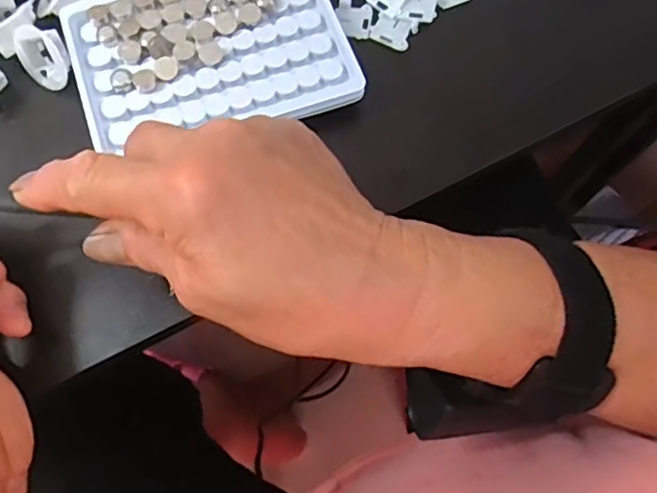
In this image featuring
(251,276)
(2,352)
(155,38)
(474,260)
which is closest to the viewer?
(251,276)

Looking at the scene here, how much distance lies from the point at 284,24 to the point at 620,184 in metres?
1.12

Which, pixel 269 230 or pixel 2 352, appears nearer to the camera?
pixel 269 230

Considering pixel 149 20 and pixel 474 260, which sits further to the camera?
pixel 149 20

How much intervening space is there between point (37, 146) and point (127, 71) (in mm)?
63

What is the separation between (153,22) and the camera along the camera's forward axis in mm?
301

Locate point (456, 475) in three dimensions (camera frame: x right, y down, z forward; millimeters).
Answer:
(63, 113, 312)

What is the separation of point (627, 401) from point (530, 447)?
0.08m

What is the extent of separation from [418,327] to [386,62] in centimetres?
16.3

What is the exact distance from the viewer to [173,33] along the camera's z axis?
0.30 meters

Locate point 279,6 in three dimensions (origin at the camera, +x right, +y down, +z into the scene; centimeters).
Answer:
(-2.5, -12.1, 30.9)

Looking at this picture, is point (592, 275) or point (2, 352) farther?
point (2, 352)

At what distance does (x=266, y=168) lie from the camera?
8.19 inches

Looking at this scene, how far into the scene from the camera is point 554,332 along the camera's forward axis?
0.743ft

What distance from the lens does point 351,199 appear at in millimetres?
229

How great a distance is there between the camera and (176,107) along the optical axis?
0.959 ft

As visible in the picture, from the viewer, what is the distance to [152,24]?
301 mm

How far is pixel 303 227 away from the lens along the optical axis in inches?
8.04

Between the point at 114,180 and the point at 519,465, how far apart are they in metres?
0.22

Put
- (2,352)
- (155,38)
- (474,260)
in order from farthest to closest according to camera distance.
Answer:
(155,38) > (2,352) > (474,260)

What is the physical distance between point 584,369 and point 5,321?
0.23m

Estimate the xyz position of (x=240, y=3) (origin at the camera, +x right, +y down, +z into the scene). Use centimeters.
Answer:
(-4.4, -12.2, 30.5)

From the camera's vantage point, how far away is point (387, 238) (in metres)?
0.22
